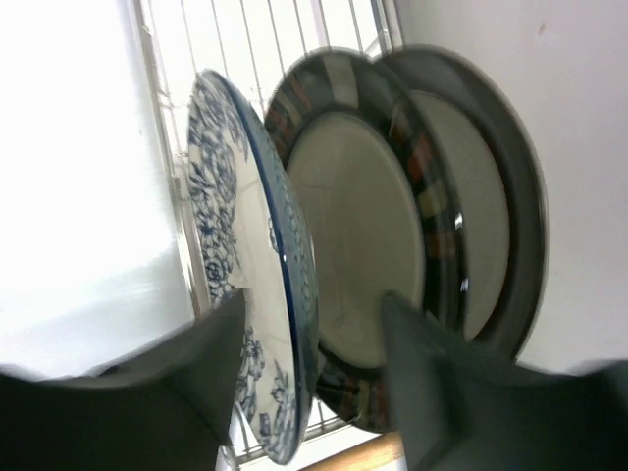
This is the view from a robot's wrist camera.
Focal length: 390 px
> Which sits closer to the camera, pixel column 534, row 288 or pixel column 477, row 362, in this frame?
pixel column 477, row 362
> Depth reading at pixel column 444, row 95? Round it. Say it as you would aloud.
nineteen centimetres
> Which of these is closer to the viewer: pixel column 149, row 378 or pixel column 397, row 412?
pixel column 149, row 378
